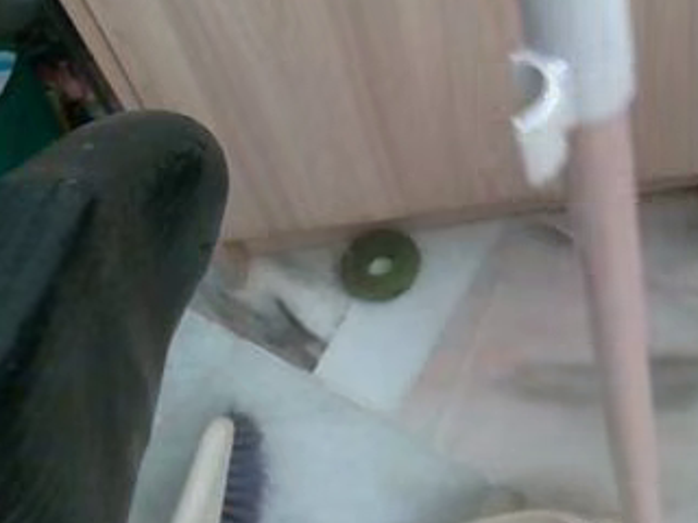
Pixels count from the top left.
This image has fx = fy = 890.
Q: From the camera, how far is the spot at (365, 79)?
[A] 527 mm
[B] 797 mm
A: B
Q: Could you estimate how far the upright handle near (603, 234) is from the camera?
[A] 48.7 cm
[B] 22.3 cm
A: B
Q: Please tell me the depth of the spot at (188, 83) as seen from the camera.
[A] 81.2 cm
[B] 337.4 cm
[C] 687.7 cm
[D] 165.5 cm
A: A
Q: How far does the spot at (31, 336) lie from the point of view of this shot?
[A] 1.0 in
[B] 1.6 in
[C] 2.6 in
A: C
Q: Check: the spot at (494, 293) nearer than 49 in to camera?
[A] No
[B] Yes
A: B
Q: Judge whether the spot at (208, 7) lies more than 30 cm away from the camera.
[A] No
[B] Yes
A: B
